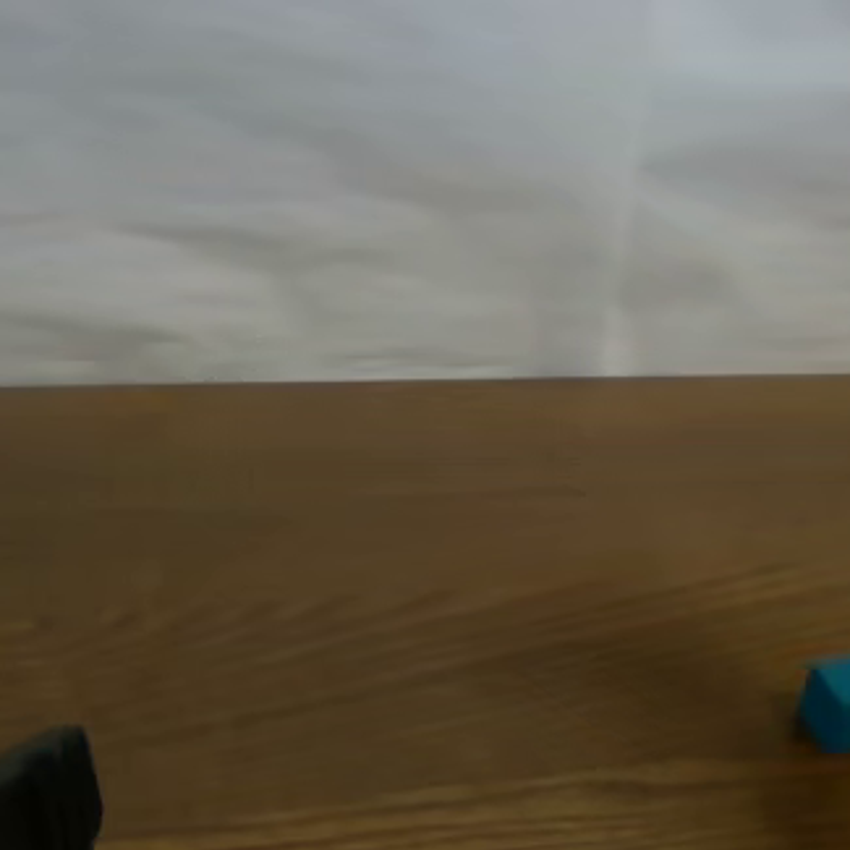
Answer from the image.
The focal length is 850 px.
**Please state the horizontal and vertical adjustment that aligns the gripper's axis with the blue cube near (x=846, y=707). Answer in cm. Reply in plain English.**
The in-plane displacement from the gripper axis to the blue cube near (x=846, y=707) amounts to 12.8cm to the right and 16.0cm down.

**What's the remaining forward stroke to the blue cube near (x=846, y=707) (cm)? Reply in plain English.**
The forward distance from the fingertips along the gripper's pointing direction to the blue cube near (x=846, y=707) is 19.7cm.

